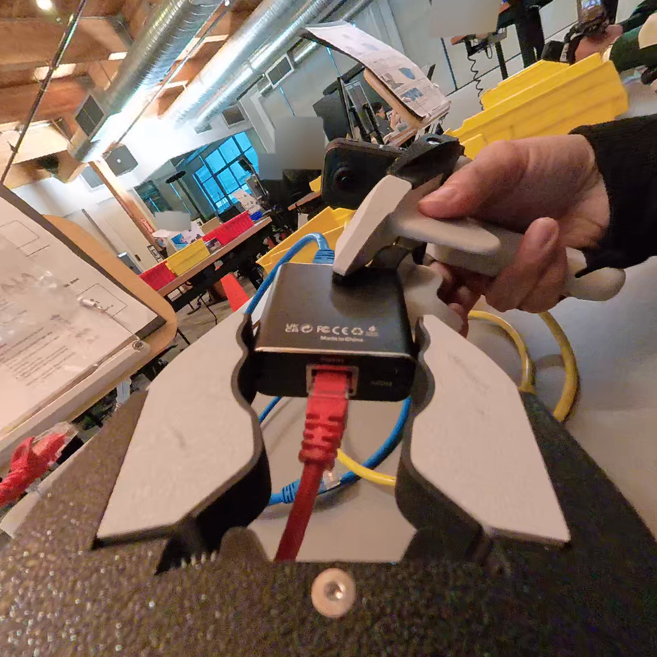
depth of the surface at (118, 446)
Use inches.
3 in from the camera.

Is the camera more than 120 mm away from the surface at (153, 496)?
no

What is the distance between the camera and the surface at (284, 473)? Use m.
Around 0.27 m.

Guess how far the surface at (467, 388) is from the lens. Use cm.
Maybe 9 cm.

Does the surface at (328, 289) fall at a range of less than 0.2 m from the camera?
yes

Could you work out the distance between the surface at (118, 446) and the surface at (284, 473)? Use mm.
Around 211 mm.

